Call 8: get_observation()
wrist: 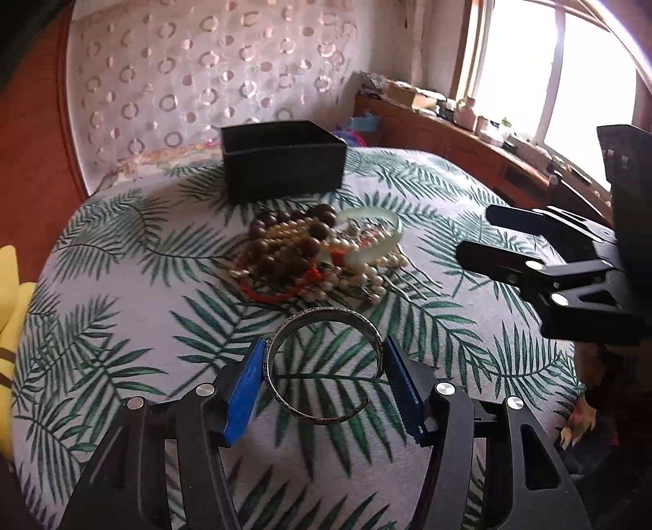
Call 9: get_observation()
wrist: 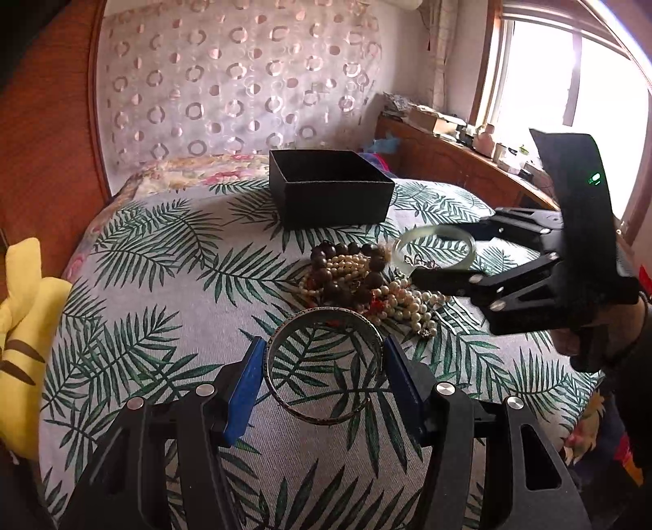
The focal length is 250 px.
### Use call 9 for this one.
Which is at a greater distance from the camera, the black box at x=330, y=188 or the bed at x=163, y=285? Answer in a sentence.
The black box is more distant.

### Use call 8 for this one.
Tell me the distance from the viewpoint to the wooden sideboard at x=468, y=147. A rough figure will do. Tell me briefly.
1123 mm or so.

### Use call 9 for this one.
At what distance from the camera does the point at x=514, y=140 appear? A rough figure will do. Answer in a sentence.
The camera is 1290 mm from the point at x=514, y=140.

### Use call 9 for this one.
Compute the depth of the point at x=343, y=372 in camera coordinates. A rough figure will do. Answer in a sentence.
I'd estimate 159 mm.

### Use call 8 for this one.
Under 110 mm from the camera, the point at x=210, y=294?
No.

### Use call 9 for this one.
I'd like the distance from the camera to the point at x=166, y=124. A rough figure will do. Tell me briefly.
Looks like 1388 mm.

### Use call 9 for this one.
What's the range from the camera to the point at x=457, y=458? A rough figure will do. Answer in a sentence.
The depth is 42 mm.

